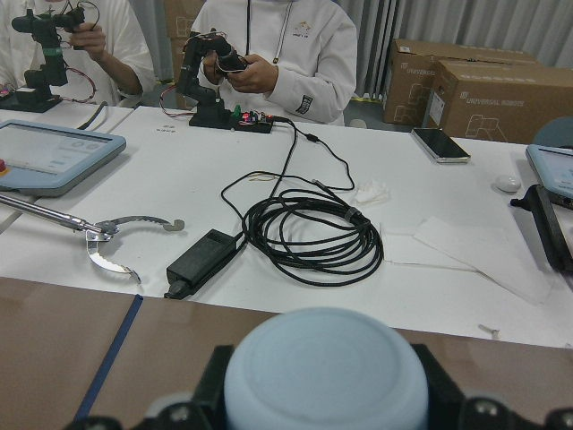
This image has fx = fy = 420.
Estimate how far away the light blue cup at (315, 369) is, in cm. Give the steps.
Real size ~ 5.8 cm
Edges: (227, 369), (422, 369)
Size in pixels = 422 - 227 = 195 px
Distance = focal length * real size / size in pixels = 420 * 5.8 / 195 = 12.5 cm
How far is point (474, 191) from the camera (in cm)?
83.8
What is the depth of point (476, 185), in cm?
85.5
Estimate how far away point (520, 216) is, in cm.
77.2
